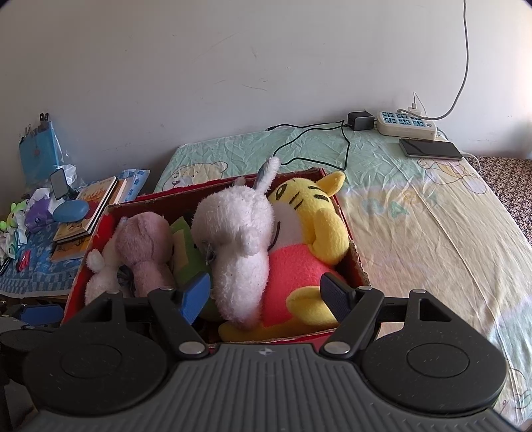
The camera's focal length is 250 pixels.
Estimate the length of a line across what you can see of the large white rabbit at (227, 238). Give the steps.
Actual size ≈ 7.1 cm
Endpoints: (192, 235), (270, 243)
Size in the image = sqrt((270 - 192)^2 + (243 - 235)^2) = 78 px
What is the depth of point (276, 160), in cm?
25.6
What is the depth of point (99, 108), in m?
0.581
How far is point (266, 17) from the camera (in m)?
0.460
